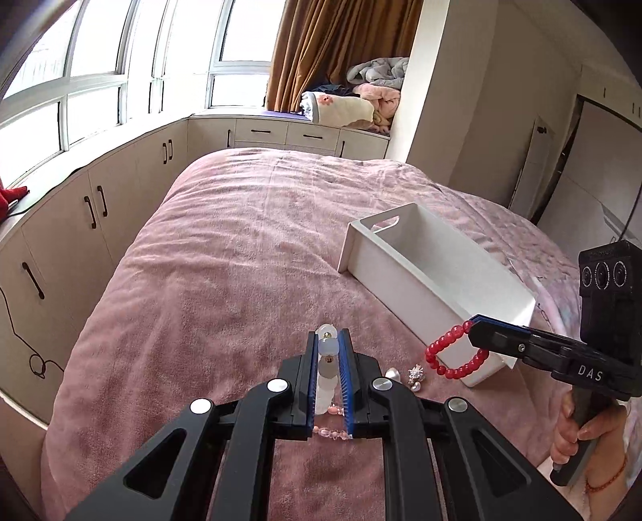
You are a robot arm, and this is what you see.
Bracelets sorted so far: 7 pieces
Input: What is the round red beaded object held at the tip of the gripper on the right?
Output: A beaded bracelet
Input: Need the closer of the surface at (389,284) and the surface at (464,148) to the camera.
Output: The surface at (389,284)
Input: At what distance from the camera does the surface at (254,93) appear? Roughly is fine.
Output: 1692 millimetres
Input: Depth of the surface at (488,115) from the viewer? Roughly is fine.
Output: 1198 millimetres
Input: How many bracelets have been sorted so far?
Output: 7 pieces
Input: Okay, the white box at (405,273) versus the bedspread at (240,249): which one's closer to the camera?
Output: The white box
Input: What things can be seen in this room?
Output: A bed with a pink cover, a white bin, beaded bracelets, cabinets, windows, a brown curtain, folded blankets and black grippers.
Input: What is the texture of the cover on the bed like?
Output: Soft, plush and wrinkled
